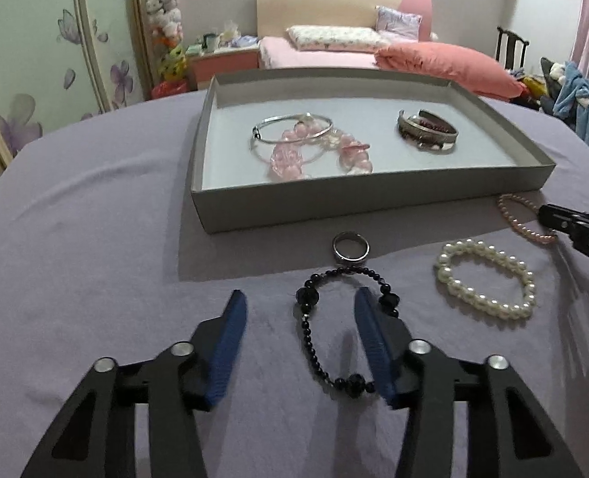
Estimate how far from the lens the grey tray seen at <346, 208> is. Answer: 6.5 inches.
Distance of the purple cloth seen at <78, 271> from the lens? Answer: 5.6 inches.
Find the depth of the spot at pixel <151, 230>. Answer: 6.5 inches.
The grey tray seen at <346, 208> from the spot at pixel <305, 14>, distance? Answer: 83.9 inches.
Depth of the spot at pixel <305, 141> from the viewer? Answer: 8.5 inches.
